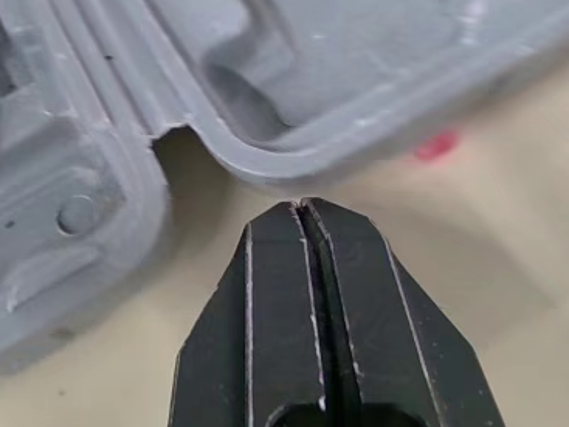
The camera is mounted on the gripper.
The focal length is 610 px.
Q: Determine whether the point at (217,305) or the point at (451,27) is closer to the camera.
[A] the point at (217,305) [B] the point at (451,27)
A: A
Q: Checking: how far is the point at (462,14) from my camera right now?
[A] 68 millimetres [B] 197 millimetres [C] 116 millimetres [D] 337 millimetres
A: C
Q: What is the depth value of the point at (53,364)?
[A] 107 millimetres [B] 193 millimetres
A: A
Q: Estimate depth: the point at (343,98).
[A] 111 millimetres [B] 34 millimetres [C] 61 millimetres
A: A
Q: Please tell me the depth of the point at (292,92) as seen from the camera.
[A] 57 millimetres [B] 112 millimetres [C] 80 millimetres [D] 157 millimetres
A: B
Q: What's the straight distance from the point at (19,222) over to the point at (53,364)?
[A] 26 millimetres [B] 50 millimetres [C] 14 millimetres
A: A
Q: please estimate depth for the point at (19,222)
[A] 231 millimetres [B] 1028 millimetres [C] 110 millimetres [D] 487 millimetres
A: C
